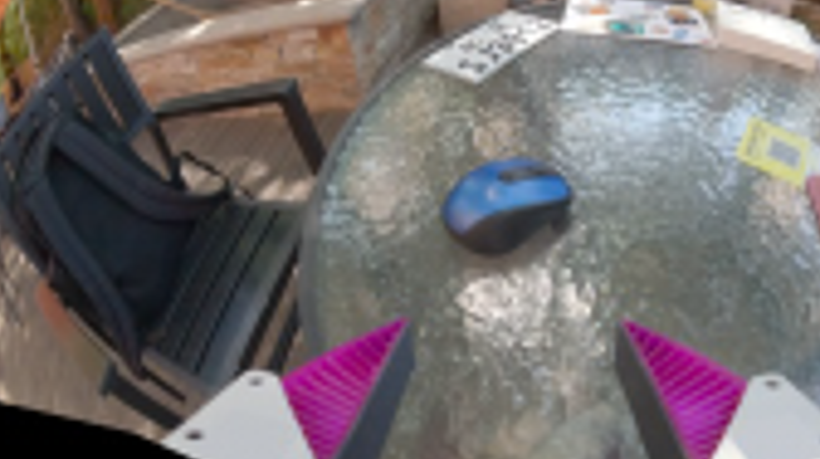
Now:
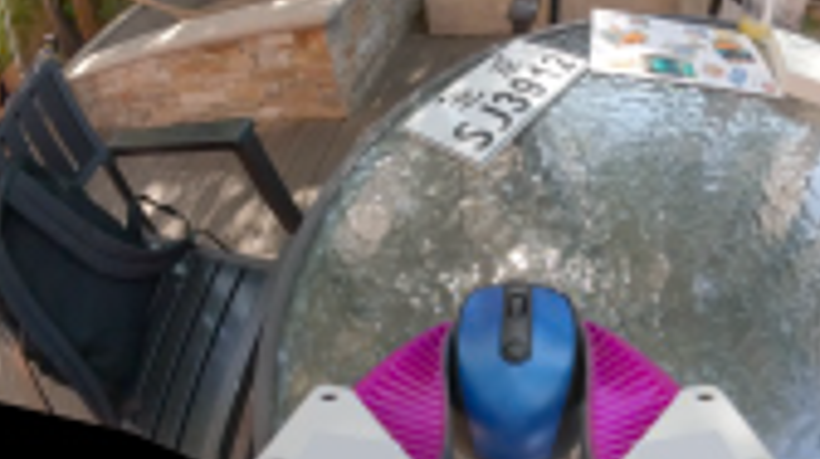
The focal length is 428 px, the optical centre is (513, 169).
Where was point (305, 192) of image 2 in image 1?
hidden
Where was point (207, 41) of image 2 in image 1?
[235, 36]
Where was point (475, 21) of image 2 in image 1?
hidden
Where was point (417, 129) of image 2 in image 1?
[431, 64]
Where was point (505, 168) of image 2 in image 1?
[493, 84]
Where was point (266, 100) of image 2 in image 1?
hidden
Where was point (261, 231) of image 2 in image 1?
hidden
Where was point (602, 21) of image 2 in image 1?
out of view
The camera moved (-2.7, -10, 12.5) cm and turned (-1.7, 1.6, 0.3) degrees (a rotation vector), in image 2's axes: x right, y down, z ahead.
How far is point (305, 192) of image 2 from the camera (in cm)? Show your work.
Same point in image 1: hidden, so can't triangulate
Estimated depth ≈ 131.7 cm
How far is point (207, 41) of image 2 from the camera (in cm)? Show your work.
Same point in image 1: (235, 36)
Lens distortion: too large to triangulate
Estimated depth ≈ 130.7 cm
